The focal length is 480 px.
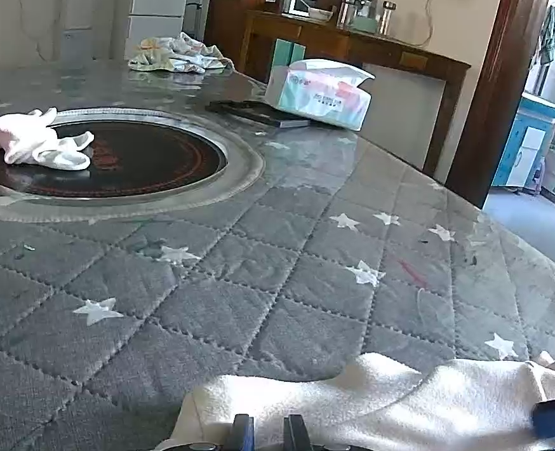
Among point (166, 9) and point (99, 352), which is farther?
point (166, 9)

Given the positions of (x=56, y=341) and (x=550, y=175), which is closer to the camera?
(x=56, y=341)

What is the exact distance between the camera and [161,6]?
359.8 centimetres

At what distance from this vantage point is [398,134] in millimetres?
2512

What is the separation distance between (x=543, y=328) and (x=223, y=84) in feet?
2.13

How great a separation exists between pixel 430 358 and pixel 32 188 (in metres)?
0.31

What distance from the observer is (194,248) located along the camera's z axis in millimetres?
289

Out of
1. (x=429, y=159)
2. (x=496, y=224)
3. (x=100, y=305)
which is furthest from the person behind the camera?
(x=429, y=159)

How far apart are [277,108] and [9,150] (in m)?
0.34

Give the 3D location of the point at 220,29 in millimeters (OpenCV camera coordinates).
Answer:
(-510, -1830, 4082)

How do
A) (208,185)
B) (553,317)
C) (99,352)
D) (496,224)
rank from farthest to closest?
(496,224) → (208,185) → (553,317) → (99,352)

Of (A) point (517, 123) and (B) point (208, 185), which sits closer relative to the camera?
(B) point (208, 185)

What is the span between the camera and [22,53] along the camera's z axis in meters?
3.56

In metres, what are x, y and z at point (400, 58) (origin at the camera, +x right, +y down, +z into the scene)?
(0.505, -0.711, 1.846)

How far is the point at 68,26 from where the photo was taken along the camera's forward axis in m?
3.59

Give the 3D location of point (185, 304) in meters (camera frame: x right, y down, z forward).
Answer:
(-0.047, 0.040, 0.237)

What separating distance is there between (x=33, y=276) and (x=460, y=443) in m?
0.23

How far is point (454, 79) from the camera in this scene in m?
2.06

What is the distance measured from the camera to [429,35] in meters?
2.21

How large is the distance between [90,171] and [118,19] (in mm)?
3972

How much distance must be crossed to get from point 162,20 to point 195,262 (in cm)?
394.3

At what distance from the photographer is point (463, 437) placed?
161 millimetres

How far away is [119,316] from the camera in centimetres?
21.9
